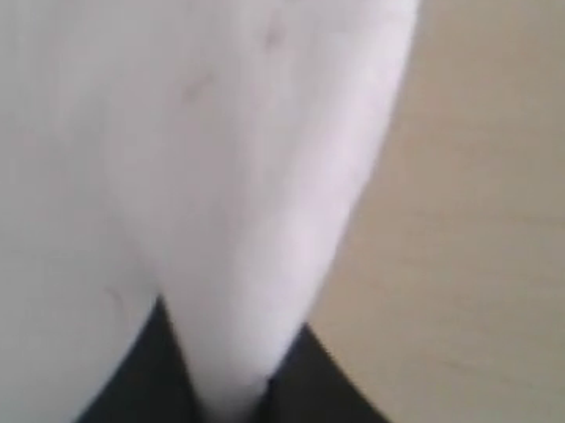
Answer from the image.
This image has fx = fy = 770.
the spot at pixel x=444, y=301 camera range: 173mm.
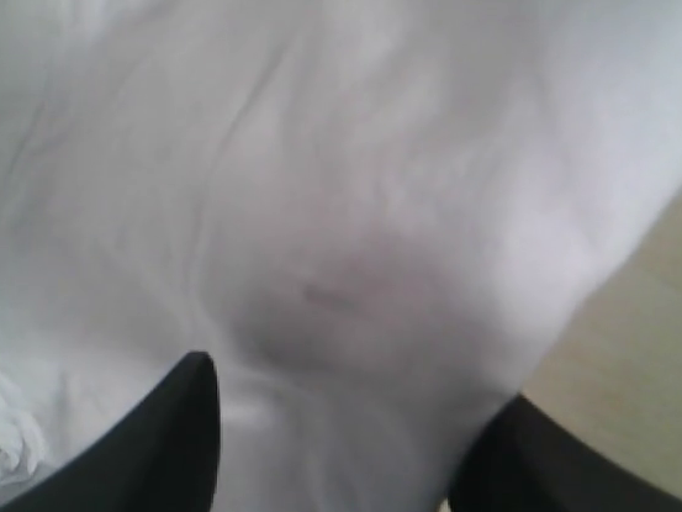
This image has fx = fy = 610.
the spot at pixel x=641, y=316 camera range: 121mm.
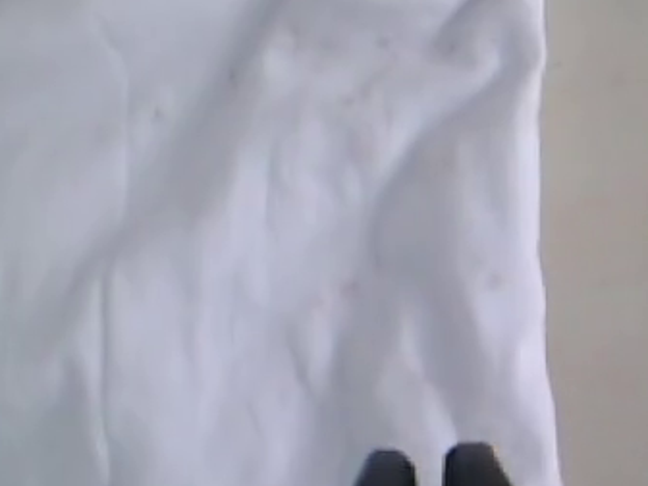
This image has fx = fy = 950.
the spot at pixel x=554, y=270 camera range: 217mm.
